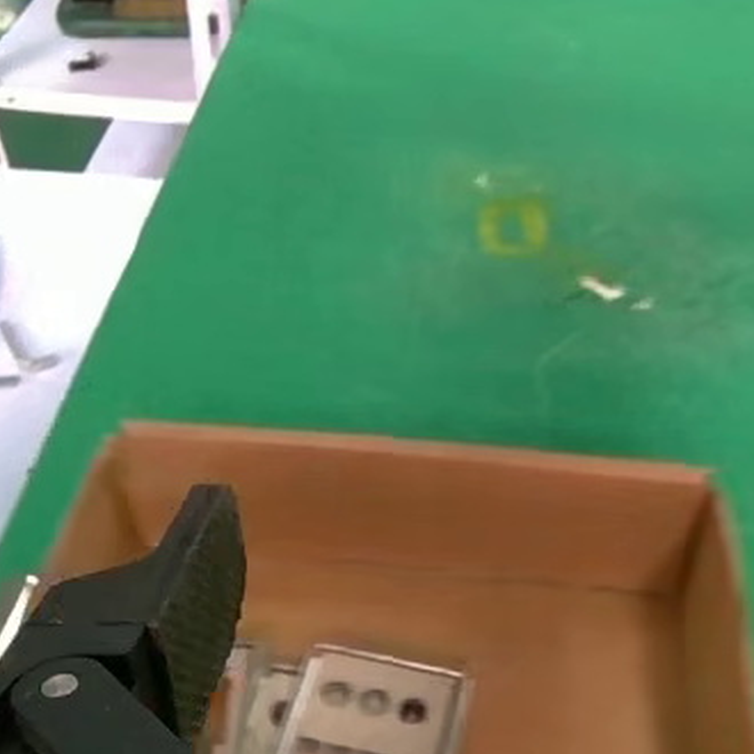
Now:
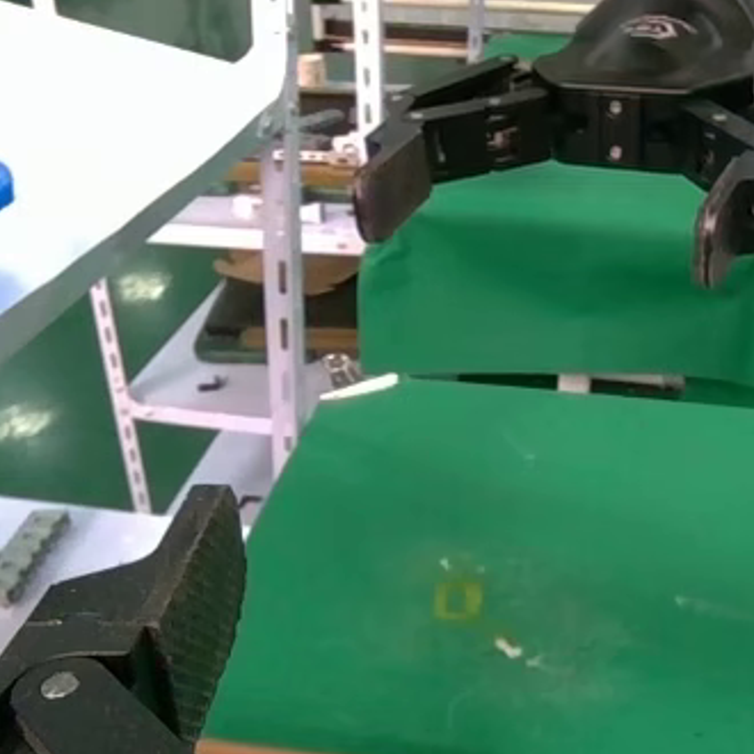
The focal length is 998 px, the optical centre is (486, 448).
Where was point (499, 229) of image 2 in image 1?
out of view
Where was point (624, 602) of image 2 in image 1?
[751, 222]
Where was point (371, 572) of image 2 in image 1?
[378, 196]
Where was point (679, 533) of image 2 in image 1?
out of view
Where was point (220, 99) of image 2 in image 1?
out of view
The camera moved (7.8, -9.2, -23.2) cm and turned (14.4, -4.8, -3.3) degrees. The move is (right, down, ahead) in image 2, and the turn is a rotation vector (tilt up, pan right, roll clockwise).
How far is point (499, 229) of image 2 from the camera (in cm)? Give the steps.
Match in image 1: out of view, so can't triangulate
Estimated depth ~ 139.2 cm
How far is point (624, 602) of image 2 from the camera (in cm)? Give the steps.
Match in image 1: (751, 222)
Lens distortion: small
Without the rotation = (751, 222) rotated by (-14.4, 4.8, 3.3) degrees = (841, 492)
Disparity in x = 841 - 624 = 217 px
Pixels from centre = 841 - 486 = 355 px
Depth = (focal length * move right - pixels from centre * move ahead) / disparity = (998 * 7.8 - 355 * (-23.2)) / 217 = (7784.4 - (-8236)) / 217 = 16020.4 / 217 = 73.8 cm
